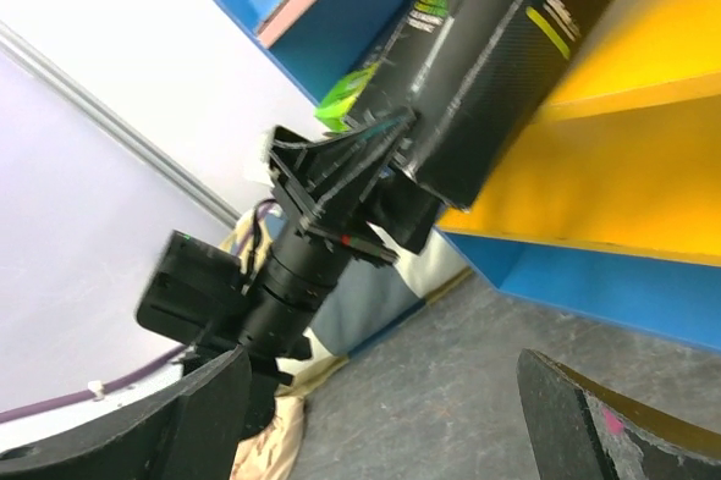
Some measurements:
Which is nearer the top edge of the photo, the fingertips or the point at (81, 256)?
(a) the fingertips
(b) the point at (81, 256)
(b)
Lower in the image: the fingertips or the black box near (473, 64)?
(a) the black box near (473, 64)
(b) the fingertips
(b)
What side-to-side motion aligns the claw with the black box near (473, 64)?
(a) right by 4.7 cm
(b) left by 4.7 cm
(a)
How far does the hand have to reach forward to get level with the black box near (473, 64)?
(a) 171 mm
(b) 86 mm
(a)
